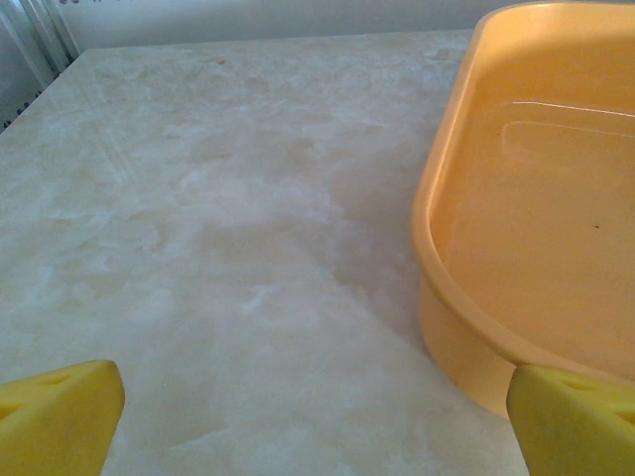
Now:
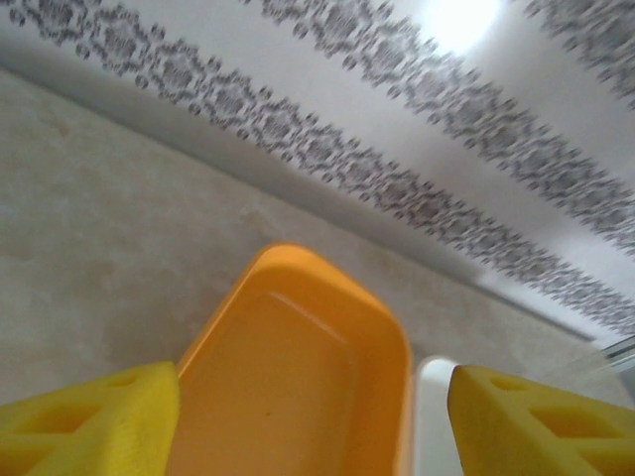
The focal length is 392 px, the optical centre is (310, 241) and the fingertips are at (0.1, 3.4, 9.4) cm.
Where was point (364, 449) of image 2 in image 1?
out of view
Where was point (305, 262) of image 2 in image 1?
[546, 24]
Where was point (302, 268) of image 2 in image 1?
[545, 38]
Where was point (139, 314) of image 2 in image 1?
[361, 170]
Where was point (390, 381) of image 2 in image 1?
out of view
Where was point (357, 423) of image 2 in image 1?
out of view
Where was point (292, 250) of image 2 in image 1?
[517, 13]
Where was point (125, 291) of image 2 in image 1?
[335, 155]
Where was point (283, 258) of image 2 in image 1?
[510, 35]
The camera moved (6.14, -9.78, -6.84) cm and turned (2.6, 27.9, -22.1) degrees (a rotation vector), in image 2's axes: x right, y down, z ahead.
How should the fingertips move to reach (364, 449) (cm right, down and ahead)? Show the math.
Same point in image 1: out of view, so can't triangulate
Estimated depth ~ 29.6 cm
Right of the camera ~ 4.1 cm
Down from the camera ~ 15.9 cm
Offset = (right, down, depth) - fingertips = (4.1, 15.9, 29.6) - (0.1, 3.4, 9.4) = (4.0, 12.5, 20.2) cm
Between the fingers? no
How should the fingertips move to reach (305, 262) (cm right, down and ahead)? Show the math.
Same point in image 1: (546, 24)
Lens distortion: small
Corrected for the turn = (546, 24) rotated by (-2.6, -27.9, 22.1) degrees = (380, 133)
Parallax in y = 133 - 262 = -129 px
Pixels from centre = 133 - 241 = -108 px
Depth = (focal length * move down - pixels from centre * move ahead) / parallax = (392 * (-9.78) - (-108) * (-6.84)) / (-129) = (-3833.76 - 738.72) / (-129) = -4572.48 / (-129) = 35.4 cm
Right of the camera = (x - centre x) * depth / focal length = (305 - 310) * 35.4 / 392 = -0.5 cm
Down from the camera = (y - centre y) * depth / focal length = (262 - 241) * 35.4 / 392 = 1.9 cm
Offset = (right, down, depth) - fingertips = (-0.5, 1.9, 35.4) - (0.1, 3.4, 9.4) = (-0.6, -1.5, 26.0) cm
Between the fingers? no
